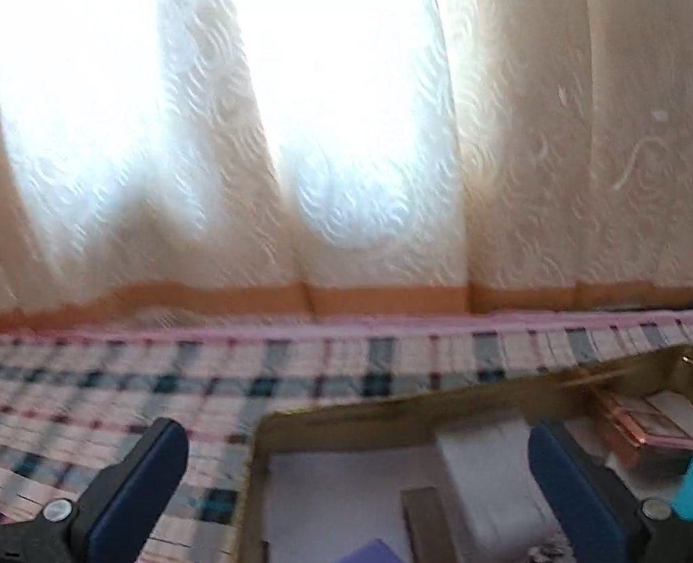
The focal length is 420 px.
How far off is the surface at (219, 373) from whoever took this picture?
31.2 centimetres
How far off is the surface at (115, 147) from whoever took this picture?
33.6 centimetres
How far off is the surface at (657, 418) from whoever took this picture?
16.5 centimetres
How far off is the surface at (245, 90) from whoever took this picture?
27.7 centimetres
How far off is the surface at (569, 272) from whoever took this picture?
33.7 centimetres
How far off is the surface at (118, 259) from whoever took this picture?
38.1 centimetres
